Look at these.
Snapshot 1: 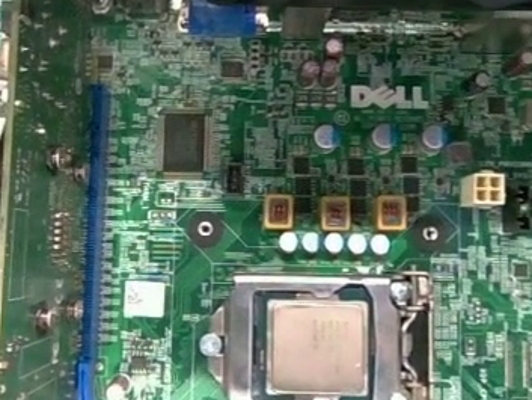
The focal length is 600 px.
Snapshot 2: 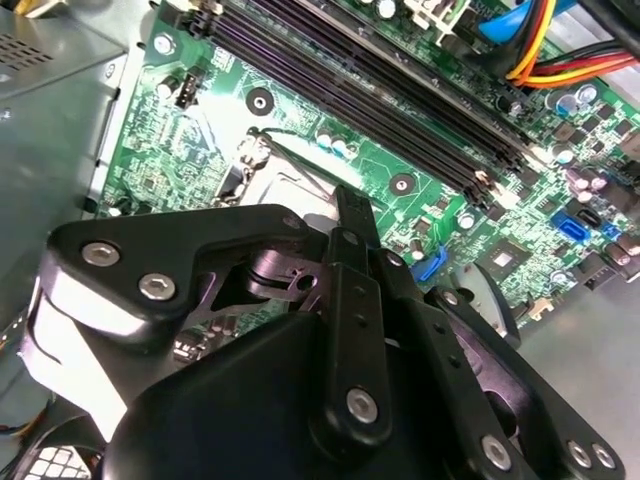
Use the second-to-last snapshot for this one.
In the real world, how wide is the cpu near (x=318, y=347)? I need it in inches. 1.3
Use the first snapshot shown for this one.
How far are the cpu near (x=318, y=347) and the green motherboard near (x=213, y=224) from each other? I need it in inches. 2.1
